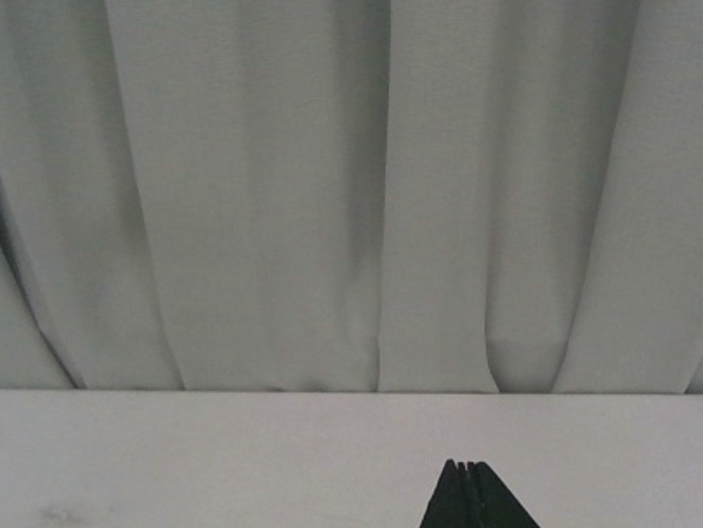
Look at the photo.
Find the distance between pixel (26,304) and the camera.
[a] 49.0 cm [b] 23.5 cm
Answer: a
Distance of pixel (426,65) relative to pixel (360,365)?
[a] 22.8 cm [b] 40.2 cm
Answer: a
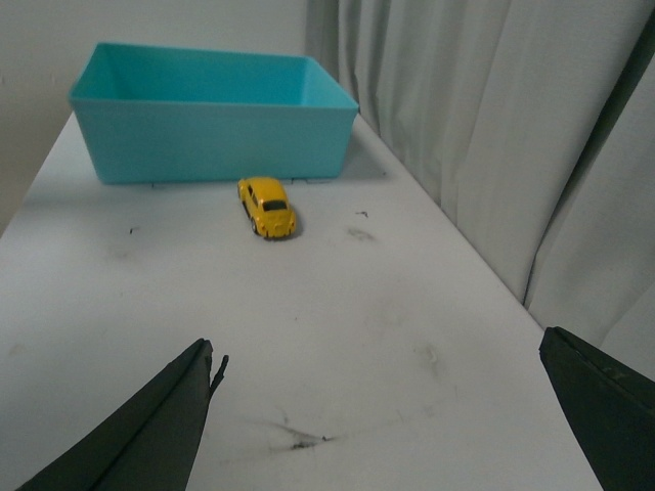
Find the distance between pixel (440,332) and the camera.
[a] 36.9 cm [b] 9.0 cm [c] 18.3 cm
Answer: a
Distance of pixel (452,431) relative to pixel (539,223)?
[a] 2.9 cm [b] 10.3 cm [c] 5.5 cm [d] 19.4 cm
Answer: d
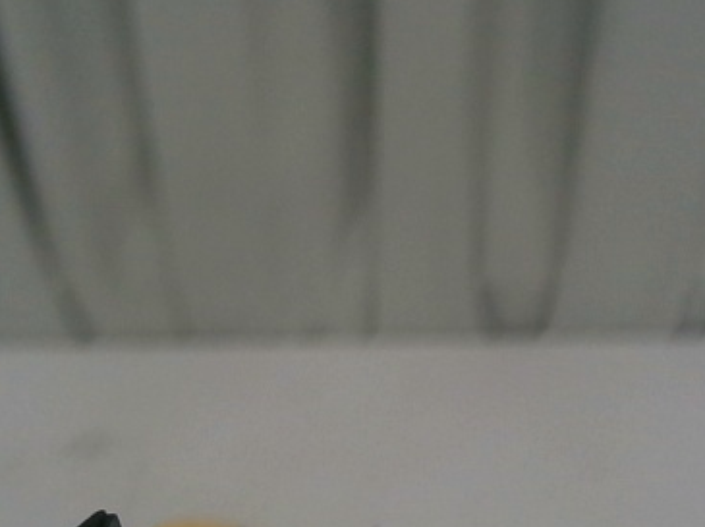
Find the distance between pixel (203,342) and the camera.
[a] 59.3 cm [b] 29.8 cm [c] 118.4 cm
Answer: a
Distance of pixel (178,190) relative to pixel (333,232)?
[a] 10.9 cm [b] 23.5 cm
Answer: a
